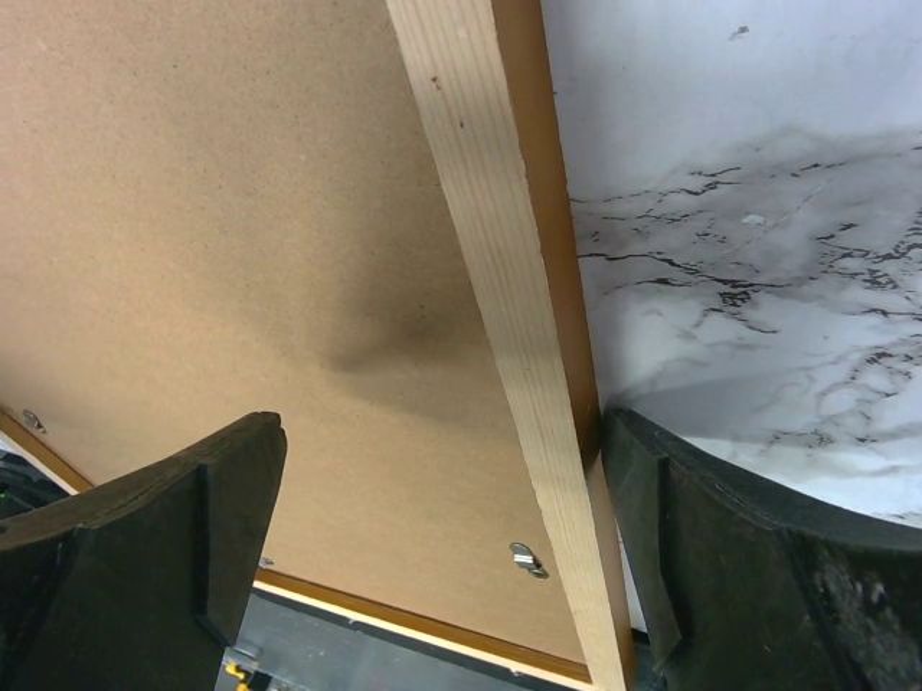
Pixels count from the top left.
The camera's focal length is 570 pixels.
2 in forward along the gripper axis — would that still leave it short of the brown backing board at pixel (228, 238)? No
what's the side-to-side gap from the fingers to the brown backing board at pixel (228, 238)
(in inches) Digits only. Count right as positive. -2.1
